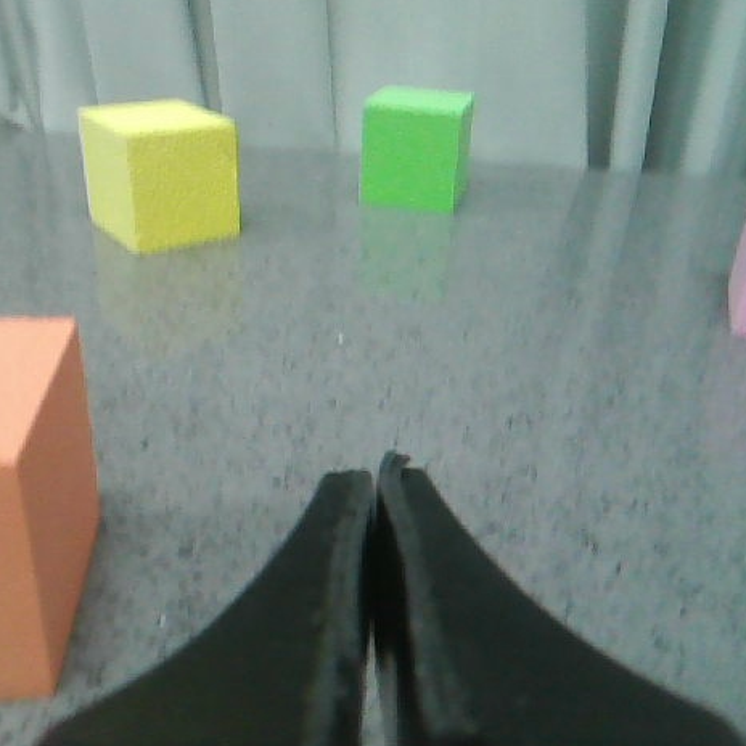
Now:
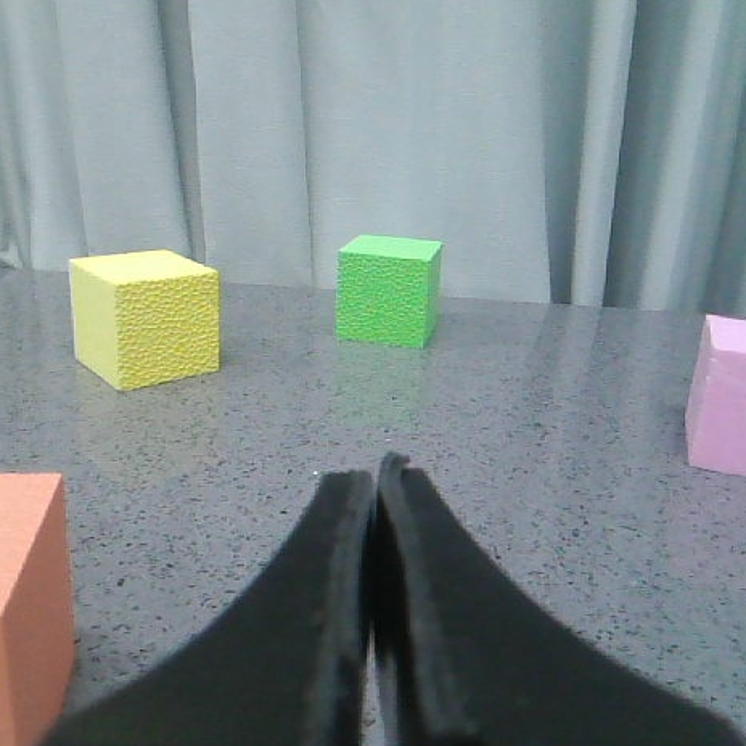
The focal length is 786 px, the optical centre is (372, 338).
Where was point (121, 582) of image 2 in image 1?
[145, 444]
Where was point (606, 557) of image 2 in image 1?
[643, 425]
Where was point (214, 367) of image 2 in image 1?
[234, 230]
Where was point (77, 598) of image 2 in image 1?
[100, 456]
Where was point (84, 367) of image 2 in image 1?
[100, 229]
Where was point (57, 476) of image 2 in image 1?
[70, 322]
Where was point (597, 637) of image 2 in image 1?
[632, 506]
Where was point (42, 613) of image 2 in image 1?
[61, 467]
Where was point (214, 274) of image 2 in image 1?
[231, 125]
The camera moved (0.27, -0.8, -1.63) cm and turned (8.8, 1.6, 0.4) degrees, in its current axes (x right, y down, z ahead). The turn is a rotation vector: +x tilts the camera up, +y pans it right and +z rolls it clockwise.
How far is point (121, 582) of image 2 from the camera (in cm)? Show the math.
Match in image 1: (145, 444)
Lens distortion: small
Corrected for the turn = (145, 444) rotated by (-8.8, -1.6, -0.4) degrees = (114, 574)
Disparity in y = 574 - 582 = -8 px, too small to triangulate
Estimated depth ≈ 26.8 cm
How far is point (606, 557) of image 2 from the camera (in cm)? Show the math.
Match in image 1: (643, 425)
Lens distortion: small
Corrected for the turn = (643, 425) rotated by (-8.8, -1.6, -0.4) degrees = (627, 547)
Disparity in x = 627 - 606 = 21 px
Pixels from centre = 627 - 372 = 255 px
Depth = (focal length * move right - pixels from centre * move ahead) / disparity = (786 * 0.27 - 255 * (-1.63)) / 21 = (212.22 - (-415.65)) / 21 = 627.87 / 21 = 29.9 cm
